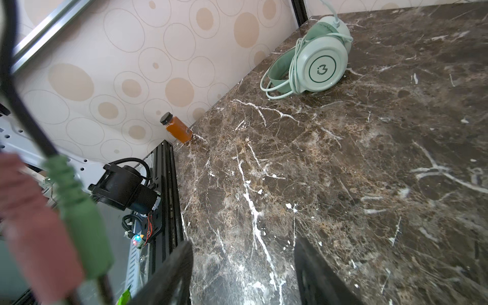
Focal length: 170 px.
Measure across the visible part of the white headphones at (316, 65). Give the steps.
Physical span ~ 12.3 cm
Opposite edges: (294, 47), (337, 81)
Span in pixels = sqrt((337 - 294)**2 + (81 - 47)**2) = 55 px
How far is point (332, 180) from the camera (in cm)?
26.9
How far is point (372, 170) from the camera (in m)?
0.246
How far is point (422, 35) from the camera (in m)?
0.331
